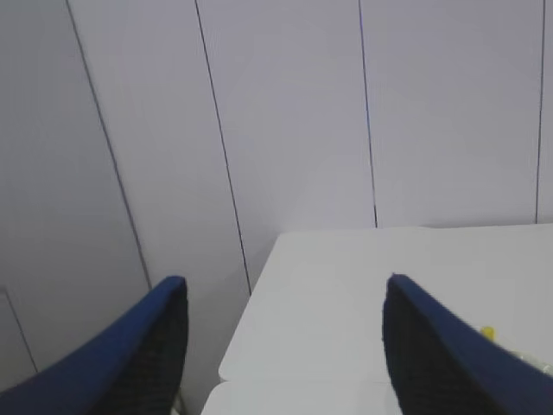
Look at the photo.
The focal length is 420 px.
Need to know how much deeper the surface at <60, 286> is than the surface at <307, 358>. 35.4 centimetres
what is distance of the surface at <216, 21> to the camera 107.3 centimetres
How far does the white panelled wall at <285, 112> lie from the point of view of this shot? 112.0 centimetres
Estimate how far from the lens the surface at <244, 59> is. 109.1 centimetres
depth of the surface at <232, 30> 107.3 centimetres
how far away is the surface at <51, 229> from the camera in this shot 104.4 centimetres
